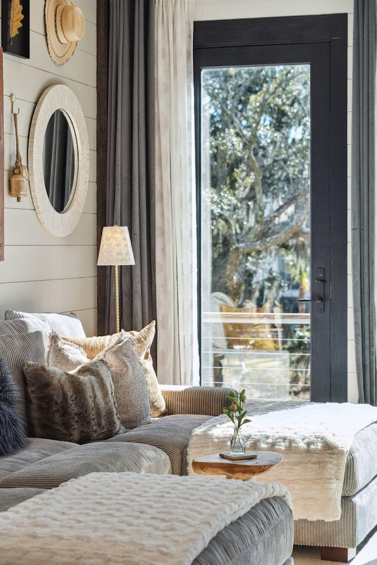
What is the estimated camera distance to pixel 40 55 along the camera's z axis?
158 inches

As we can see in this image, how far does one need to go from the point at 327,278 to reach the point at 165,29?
6.15 feet

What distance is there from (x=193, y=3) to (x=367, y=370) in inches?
99.8

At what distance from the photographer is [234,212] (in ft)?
15.6

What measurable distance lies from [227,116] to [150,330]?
1735 mm

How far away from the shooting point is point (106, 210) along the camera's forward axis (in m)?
4.75

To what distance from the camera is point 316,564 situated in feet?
9.54

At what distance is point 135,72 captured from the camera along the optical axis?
183 inches

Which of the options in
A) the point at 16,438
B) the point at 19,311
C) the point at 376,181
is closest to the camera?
the point at 16,438

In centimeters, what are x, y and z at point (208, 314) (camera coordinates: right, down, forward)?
(13, 21, 479)

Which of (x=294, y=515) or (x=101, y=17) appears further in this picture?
(x=101, y=17)

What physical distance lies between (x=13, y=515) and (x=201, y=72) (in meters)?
3.52

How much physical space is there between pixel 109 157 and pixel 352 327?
188cm

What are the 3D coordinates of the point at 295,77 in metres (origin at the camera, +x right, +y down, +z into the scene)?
(0.68, -1.30, 4.61)

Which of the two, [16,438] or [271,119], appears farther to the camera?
[271,119]

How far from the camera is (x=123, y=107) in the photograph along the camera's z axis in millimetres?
4688

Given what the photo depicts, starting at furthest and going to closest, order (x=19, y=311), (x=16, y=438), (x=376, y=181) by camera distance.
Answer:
(x=376, y=181), (x=19, y=311), (x=16, y=438)

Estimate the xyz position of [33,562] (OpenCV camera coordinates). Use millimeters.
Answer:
(-349, 633, 1646)

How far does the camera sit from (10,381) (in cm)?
286

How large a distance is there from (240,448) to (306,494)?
0.43 meters

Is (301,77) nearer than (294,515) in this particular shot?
No

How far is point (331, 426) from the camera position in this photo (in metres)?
3.12

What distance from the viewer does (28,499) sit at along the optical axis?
78.9 inches
